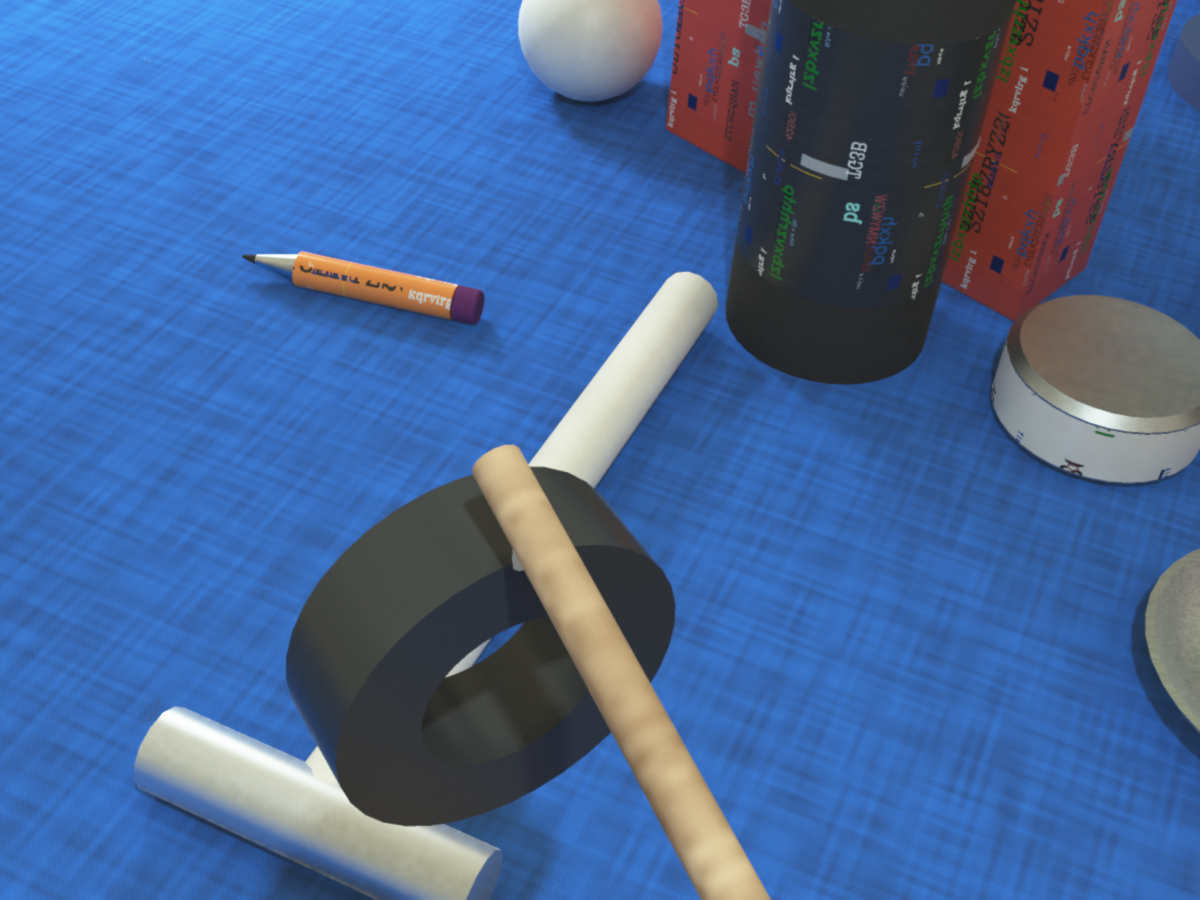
> Where along the depth axis is the marker at (376,285), counting from the camera in cm? Round it. Reply in plain English.
Estimated at 65 cm.
> Where along the depth axis is the surface at (624,751), counting from the camera in cm? Round it. Reply in plain English.
Estimated at 19 cm.
> Where along the depth axis is the can at (1101,389), counting from the camera in cm? Round it. Reply in plain English.
Estimated at 59 cm.
